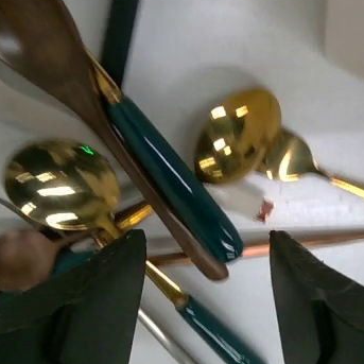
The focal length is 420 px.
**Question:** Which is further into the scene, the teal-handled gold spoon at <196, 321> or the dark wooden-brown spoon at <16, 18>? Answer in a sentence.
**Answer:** Of the pair the teal-handled gold spoon at <196, 321> and the dark wooden-brown spoon at <16, 18>, the one farther out is the teal-handled gold spoon.

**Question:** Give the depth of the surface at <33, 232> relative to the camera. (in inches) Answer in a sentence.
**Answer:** The range from the camera to the surface at <33, 232> is 7.8 inches.

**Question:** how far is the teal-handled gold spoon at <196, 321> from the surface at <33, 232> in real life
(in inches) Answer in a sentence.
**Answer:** The real-world distance between the surface at <33, 232> and the teal-handled gold spoon at <196, 321> is approximately 3.6 inches.

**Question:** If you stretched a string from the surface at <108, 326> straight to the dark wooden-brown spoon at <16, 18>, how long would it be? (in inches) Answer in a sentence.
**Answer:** The Euclidean distance from the surface at <108, 326> to the dark wooden-brown spoon at <16, 18> measures 4.2 inches.

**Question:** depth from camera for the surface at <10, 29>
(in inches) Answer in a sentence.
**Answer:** Along the camera's viewing axis, the surface at <10, 29> is 5.8 inches out.

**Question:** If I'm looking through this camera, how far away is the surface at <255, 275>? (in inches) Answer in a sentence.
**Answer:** From where the picture was taken, the surface at <255, 275> is about 8.5 inches away.

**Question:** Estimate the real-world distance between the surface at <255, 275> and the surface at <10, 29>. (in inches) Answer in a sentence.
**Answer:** distance from the surface at <255, 275> to the surface at <10, 29> is roughly 6.1 inches

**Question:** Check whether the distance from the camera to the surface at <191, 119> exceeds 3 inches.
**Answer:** Yes.

